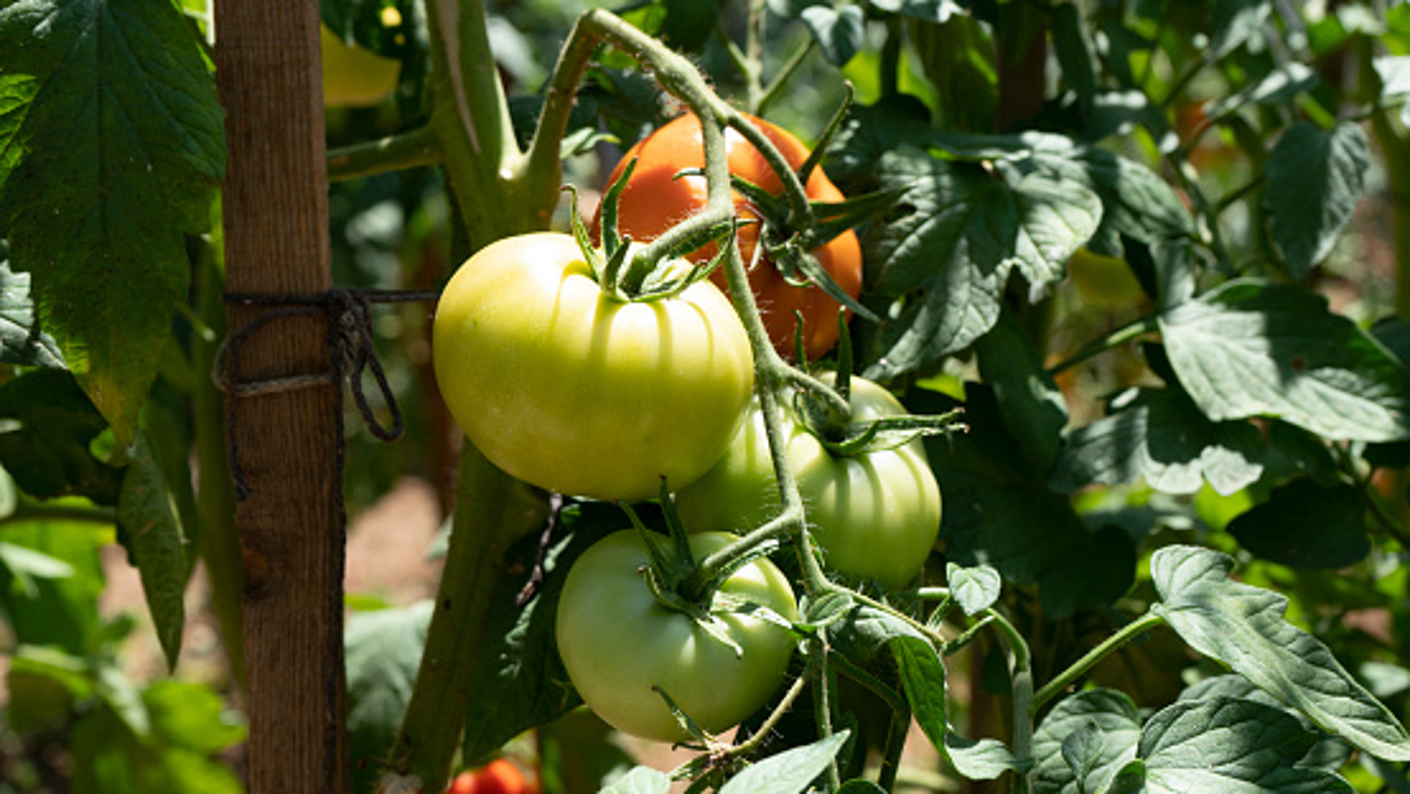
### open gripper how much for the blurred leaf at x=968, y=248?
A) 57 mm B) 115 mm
A) 57 mm

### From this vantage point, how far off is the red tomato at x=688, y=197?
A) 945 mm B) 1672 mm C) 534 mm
C) 534 mm

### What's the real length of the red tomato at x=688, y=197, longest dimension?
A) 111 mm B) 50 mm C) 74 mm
C) 74 mm

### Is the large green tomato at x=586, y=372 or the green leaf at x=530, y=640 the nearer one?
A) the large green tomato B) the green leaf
A) the large green tomato

